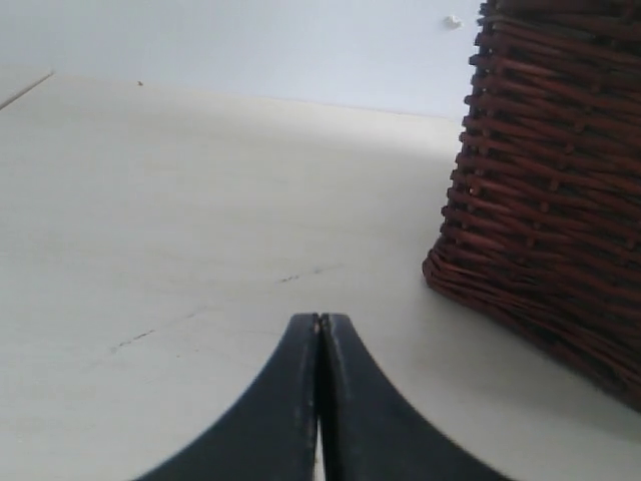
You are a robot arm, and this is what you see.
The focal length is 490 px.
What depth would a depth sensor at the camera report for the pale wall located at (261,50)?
637 millimetres
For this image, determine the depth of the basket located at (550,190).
261 millimetres
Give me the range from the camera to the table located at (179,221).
388 millimetres
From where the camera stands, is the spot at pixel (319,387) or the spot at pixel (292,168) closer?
The spot at pixel (319,387)
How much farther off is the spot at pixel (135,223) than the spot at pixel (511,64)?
122 millimetres
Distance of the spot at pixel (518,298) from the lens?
290 millimetres
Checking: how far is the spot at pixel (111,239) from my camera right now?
357 millimetres
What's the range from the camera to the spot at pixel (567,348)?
279 millimetres
